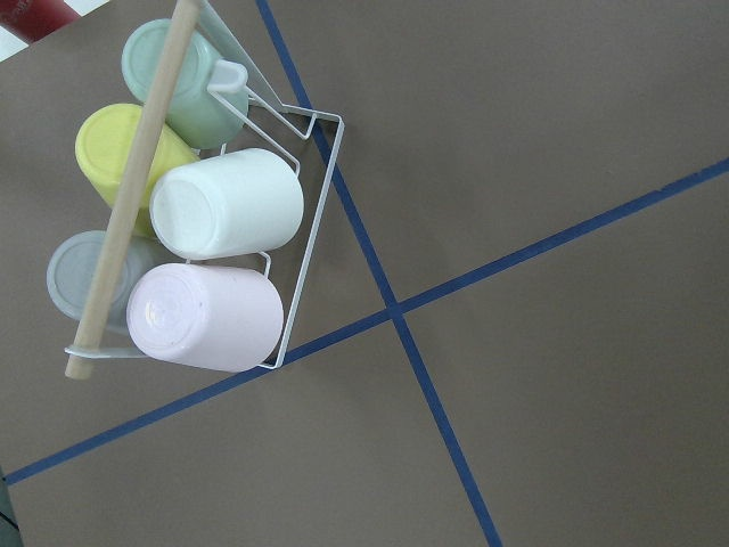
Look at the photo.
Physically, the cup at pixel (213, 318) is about 0.100 meters in length.
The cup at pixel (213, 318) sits 0.309 meters from the camera.
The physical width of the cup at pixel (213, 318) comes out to 0.063 meters.
